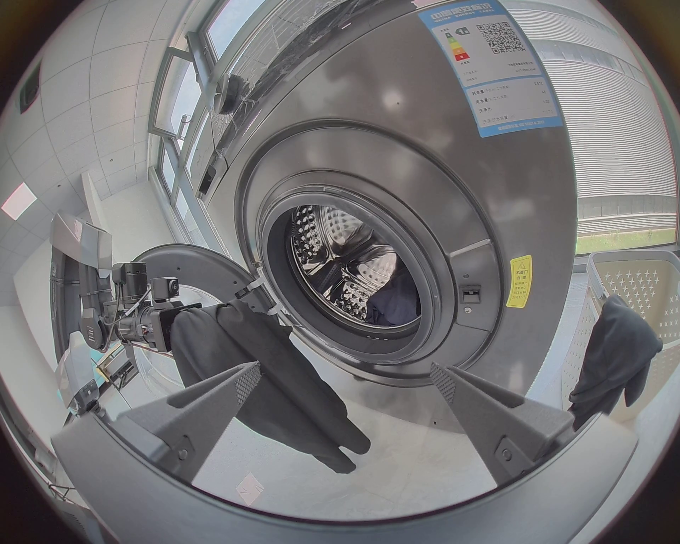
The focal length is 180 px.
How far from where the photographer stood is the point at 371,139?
134 millimetres

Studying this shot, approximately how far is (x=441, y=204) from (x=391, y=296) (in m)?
0.25

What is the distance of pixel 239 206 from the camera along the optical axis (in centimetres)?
29.3

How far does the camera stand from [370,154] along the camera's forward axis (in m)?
0.14

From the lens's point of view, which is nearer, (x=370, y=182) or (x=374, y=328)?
(x=370, y=182)

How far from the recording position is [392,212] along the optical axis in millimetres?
167

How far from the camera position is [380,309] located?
37.8cm

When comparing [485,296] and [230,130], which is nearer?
[485,296]

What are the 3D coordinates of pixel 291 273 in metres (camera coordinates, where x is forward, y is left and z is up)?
(0.402, 0.110, -0.004)

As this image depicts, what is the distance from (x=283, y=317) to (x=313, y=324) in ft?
0.32

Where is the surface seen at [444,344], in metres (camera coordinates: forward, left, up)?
(0.212, -0.136, -0.096)

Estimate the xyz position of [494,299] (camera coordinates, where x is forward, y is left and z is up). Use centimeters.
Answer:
(14.4, -14.8, -2.8)

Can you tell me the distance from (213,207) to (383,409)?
0.68 meters

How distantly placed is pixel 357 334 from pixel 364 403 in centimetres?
29.3

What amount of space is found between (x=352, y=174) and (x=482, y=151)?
11.4cm

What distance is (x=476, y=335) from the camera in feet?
0.58

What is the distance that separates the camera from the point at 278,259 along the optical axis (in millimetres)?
358

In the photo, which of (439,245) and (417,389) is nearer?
(439,245)

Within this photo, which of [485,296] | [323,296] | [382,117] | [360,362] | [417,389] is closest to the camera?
[382,117]

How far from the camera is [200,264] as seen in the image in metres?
0.32

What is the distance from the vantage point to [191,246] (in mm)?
319

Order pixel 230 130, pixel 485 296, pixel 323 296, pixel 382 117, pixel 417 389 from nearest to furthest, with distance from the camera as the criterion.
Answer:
pixel 382 117 < pixel 485 296 < pixel 230 130 < pixel 417 389 < pixel 323 296

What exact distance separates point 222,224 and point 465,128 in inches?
17.36
